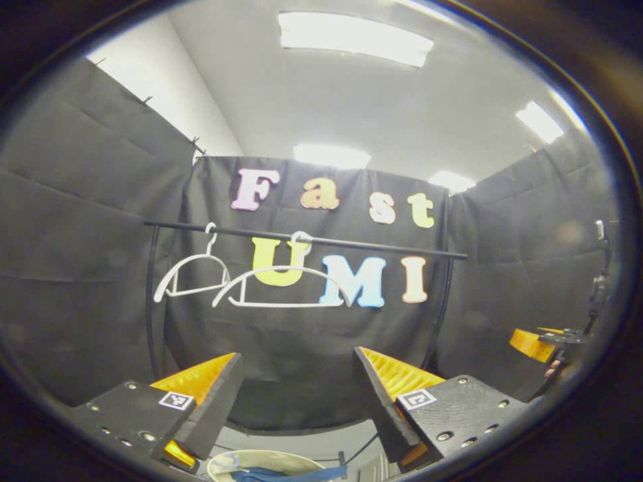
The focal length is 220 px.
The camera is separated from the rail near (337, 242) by 53.9 centimeters.
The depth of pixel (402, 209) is 119.8 centimeters.
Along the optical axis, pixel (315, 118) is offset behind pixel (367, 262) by 124.2 centimeters.
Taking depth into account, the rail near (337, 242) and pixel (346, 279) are 62.4 centimeters apart.
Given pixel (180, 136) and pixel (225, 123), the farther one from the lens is pixel (225, 123).
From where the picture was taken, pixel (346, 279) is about 111.3 centimeters away.
